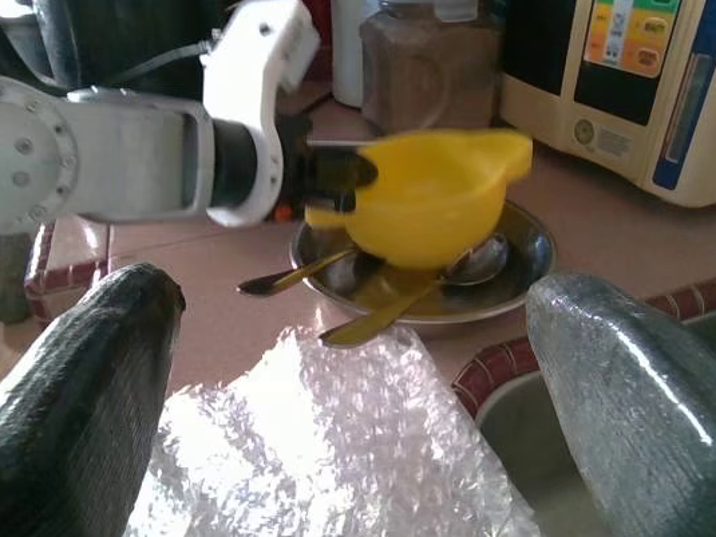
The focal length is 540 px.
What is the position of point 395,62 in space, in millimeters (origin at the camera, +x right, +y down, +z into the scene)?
(34, -187, 485)

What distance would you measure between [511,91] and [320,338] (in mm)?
361

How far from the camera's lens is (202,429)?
239 millimetres

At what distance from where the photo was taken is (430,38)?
466 millimetres

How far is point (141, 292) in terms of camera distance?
82 millimetres

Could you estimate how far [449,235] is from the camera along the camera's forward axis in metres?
0.32

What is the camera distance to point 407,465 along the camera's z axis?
0.654ft

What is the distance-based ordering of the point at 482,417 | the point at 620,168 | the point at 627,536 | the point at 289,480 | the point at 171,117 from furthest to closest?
the point at 620,168, the point at 482,417, the point at 171,117, the point at 289,480, the point at 627,536

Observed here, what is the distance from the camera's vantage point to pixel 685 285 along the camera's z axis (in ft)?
1.13

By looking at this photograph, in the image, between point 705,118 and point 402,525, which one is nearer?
point 402,525

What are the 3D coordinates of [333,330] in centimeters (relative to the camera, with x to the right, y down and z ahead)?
(-1.2, 3.0, 26.3)

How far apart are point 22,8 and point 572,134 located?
1.509 ft

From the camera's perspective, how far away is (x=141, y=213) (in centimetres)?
23.9

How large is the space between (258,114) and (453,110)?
0.29 m

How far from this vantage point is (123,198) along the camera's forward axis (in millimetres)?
231

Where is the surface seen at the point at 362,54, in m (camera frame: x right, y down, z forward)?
(0.004, -0.240, 0.597)

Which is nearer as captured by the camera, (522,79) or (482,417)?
(482,417)

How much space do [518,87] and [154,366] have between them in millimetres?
491

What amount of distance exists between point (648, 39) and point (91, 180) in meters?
0.36

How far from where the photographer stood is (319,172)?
0.977 ft

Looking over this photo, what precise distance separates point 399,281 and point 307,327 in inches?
2.57

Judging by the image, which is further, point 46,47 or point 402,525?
point 46,47

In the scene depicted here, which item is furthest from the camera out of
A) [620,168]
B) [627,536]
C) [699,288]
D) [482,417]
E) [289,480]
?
[620,168]
